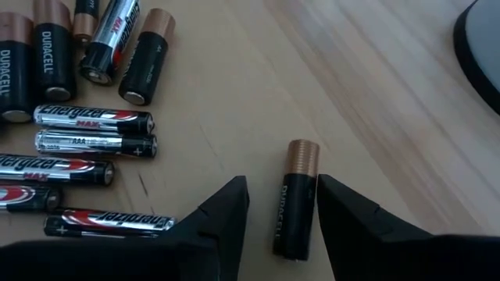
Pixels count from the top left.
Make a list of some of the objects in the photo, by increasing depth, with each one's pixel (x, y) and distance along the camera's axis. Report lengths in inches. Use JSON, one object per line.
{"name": "black copper battery", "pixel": [13, 199], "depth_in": 3.4}
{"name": "black copper battery", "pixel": [72, 222], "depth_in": 3.5}
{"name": "black copper battery", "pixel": [50, 170], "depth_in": 3.6}
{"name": "black copper battery", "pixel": [47, 141], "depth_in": 3.8}
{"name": "black copper battery", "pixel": [18, 99], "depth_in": 3.8}
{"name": "gray round object", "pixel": [17, 116], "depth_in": 3.9}
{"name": "black copper battery", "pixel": [50, 115], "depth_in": 3.9}
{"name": "black copper battery", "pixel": [298, 191], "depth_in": 4.0}
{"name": "black copper battery", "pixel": [55, 79], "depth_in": 4.0}
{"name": "gray round object", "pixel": [58, 94], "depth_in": 4.1}
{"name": "black copper battery", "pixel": [137, 87], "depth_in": 4.3}
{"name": "black copper battery", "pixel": [100, 63], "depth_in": 4.3}
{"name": "gray round object", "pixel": [133, 97], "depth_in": 4.4}
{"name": "black copper battery", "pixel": [86, 12], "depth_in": 4.8}
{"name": "gray round object", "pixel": [476, 35], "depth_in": 6.2}

